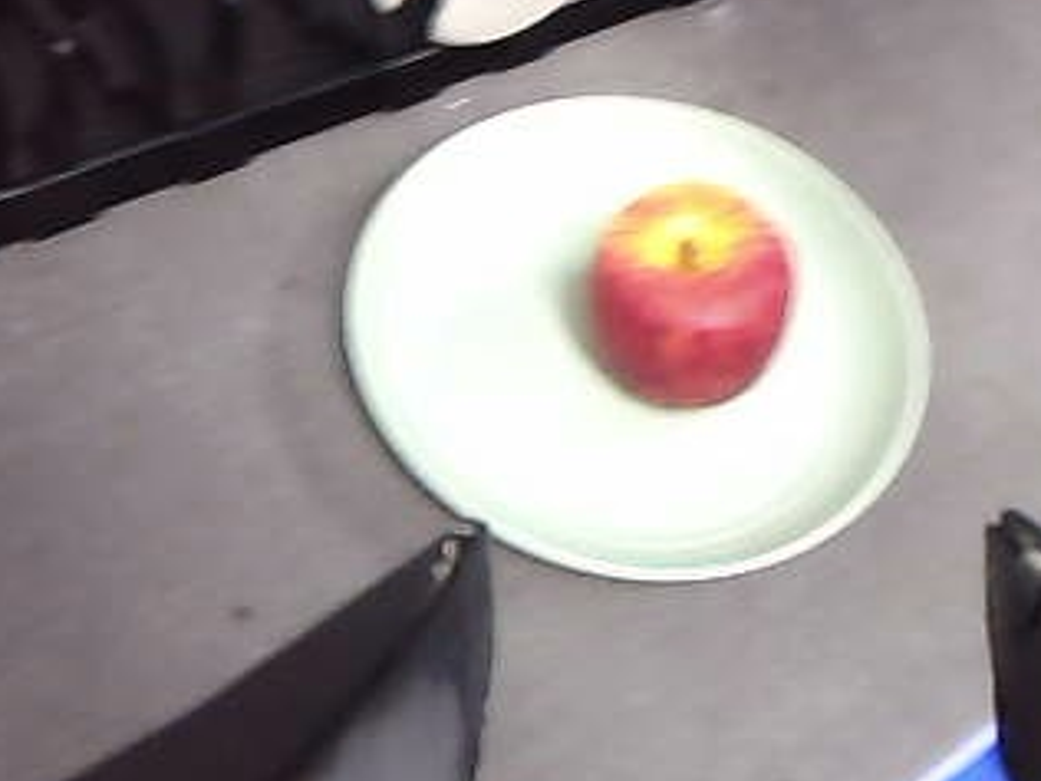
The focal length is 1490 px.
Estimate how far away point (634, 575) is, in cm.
46.9
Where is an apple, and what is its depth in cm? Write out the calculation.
Pixel: (693, 271)
Edges: (691, 182), (691, 403)
Size in pixels = 403 − 182 = 221 px
True size ≈ 7.7 cm
Distance = focal length × true size / size in pixels = 1490 × 7.7 / 221 = 51.9 cm
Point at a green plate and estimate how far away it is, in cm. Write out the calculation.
Pixel: (489, 393)
Edges: (347, 339), (927, 339)
Size in pixels = 927 − 347 = 580 px
True size ≈ 20.3 cm
Distance = focal length × true size / size in pixels = 1490 × 20.3 / 580 = 52.1 cm
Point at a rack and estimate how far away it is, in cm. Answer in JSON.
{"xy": [202, 57], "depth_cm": 54.6}
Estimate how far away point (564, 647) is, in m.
0.467
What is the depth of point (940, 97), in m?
0.643
